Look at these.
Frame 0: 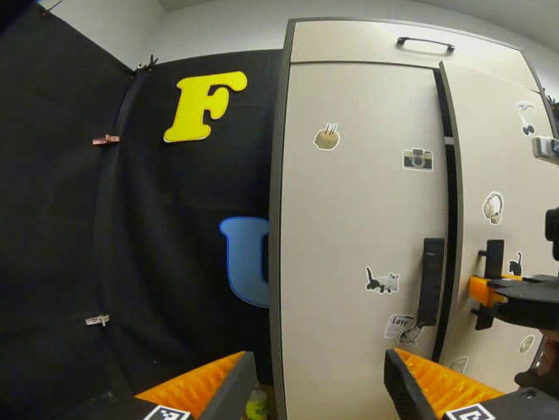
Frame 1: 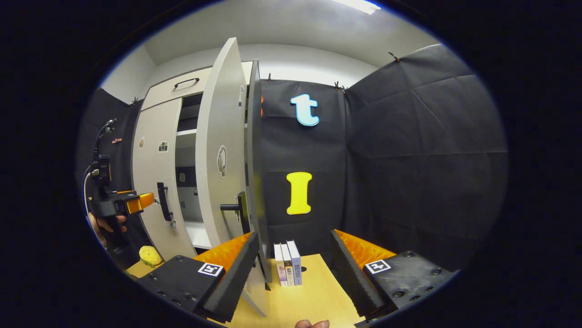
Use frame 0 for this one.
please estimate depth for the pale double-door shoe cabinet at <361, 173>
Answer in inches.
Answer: 15.0 inches.
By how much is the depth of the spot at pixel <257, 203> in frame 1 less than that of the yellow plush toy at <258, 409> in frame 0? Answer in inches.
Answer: 3.1 inches.
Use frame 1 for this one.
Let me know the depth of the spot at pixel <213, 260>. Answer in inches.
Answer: 3.0 inches.
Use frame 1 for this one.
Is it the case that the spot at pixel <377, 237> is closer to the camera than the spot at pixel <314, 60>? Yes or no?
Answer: Yes.
